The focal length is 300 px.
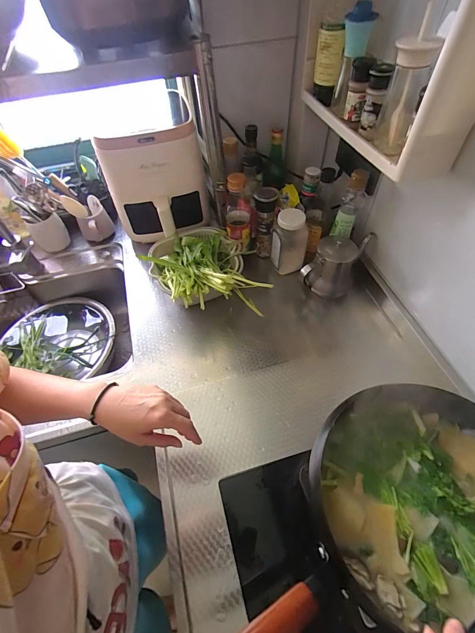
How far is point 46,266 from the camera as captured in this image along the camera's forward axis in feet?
2.81

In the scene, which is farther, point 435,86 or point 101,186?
point 101,186

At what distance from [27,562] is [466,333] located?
2.322 ft

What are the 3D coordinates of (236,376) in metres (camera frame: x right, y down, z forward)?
(-0.002, 0.129, 0.652)

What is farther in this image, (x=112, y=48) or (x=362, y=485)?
(x=112, y=48)

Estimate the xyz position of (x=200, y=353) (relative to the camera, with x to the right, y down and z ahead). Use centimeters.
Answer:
(-8.3, 8.3, 68.7)

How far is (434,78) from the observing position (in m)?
0.40

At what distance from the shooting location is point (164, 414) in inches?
15.02

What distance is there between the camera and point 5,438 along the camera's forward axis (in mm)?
284

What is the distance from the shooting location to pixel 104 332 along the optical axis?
84.3 centimetres

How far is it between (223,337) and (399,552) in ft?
1.54

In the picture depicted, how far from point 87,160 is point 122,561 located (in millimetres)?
826

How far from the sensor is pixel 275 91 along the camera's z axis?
787 mm

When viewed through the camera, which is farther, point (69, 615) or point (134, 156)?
point (134, 156)

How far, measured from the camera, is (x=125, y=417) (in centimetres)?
37.4

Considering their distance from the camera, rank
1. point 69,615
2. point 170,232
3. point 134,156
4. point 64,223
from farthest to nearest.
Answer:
point 64,223
point 170,232
point 134,156
point 69,615

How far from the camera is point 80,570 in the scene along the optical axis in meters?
0.33

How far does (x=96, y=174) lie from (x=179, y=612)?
3.092 ft

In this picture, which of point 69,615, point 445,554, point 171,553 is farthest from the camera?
point 171,553

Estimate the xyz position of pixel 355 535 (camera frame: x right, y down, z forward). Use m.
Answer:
(0.154, 0.285, 0.398)

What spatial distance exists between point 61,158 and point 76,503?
2.779ft

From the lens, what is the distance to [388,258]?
69.7 centimetres

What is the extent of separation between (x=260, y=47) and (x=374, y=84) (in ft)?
1.20
